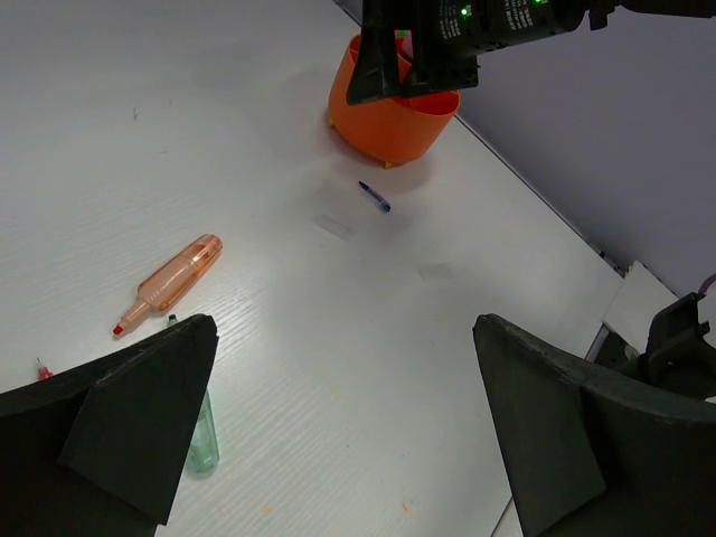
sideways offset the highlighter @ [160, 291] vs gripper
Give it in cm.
Left by 14.8 cm.

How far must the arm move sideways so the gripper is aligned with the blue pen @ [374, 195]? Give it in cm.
Right by 2.2 cm.

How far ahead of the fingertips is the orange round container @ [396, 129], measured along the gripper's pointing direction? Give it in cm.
Around 36.0 cm.

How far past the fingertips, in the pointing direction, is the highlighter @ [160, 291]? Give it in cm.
Around 12.0 cm.

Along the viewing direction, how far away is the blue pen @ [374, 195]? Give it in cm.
Around 51.6 cm.

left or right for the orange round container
Right.

